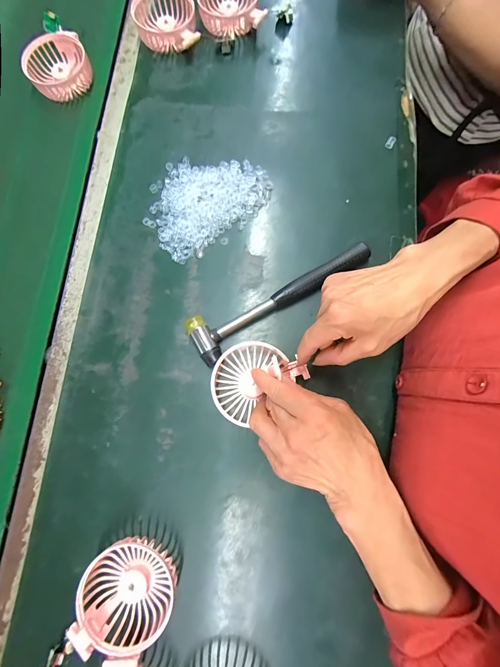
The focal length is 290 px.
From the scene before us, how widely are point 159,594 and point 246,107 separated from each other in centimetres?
61.4

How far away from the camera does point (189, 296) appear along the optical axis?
36.3 cm

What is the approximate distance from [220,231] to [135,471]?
1.001ft

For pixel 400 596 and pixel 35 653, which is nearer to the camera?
pixel 400 596

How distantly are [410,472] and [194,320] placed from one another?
0.264 m

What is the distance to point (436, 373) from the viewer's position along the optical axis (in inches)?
9.91

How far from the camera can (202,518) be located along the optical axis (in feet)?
1.030

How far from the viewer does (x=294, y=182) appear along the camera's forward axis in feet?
1.287

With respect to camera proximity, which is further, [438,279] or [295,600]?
[295,600]

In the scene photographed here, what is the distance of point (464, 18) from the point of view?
0.416 meters

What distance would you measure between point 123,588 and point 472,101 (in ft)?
2.795

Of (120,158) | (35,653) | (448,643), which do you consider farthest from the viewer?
(120,158)

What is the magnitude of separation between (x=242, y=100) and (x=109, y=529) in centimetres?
58.0

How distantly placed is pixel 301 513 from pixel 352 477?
4.37 inches

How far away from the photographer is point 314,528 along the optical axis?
30.7 centimetres

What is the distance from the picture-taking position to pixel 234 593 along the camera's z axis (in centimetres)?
29.6

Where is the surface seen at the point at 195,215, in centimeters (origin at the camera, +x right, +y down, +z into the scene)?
(-6.9, -15.0, 37.3)

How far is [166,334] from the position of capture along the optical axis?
35.7 centimetres

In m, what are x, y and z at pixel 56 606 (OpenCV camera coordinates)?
(-0.195, 0.276, 0.291)

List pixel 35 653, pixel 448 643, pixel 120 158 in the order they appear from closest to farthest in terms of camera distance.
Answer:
pixel 448 643 → pixel 35 653 → pixel 120 158

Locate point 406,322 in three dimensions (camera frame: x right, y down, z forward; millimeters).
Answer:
(128, -9, 234)

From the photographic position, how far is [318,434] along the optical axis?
0.774ft

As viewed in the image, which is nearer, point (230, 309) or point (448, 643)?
point (448, 643)
